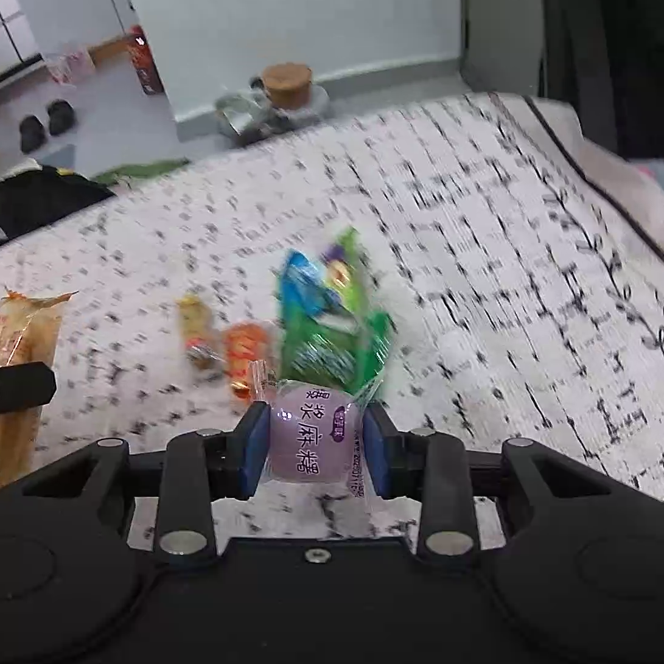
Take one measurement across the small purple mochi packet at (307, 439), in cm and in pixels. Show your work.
Actual span ≈ 2.9 cm
Endpoints: (301, 482), (315, 384)
Span in pixels = √((315 − 301)² + (482 − 384)²) = 99 px
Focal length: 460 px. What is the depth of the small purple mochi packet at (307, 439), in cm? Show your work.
Depth = focal length × actual span / span in pixels = 460 × 2.9 / 99 = 13.5 cm
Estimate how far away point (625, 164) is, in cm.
25.6
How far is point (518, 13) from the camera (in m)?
0.89
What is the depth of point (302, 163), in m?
0.35
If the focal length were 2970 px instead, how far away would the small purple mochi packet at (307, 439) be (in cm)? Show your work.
Depth = focal length × actual span / span in pixels = 2970 × 2.9 / 99 = 87.0 cm
